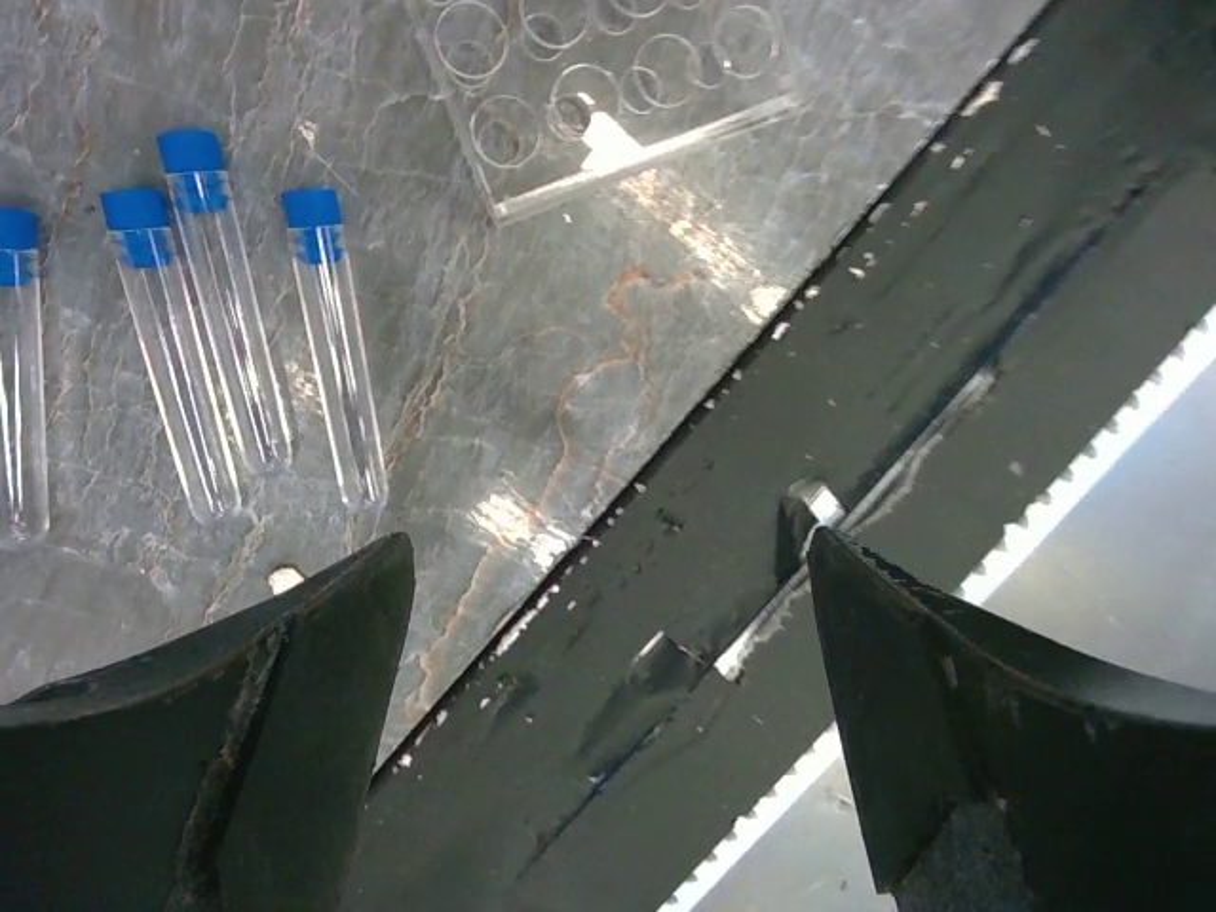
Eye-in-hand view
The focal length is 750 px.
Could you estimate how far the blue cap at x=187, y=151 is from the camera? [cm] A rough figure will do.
About 17cm.
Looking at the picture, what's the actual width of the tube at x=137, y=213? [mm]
Something like 16mm.
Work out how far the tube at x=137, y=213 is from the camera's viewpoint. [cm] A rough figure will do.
It's 17cm away.
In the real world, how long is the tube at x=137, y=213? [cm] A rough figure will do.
Approximately 8cm.
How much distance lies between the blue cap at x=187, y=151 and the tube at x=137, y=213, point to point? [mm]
They're about 18mm apart.
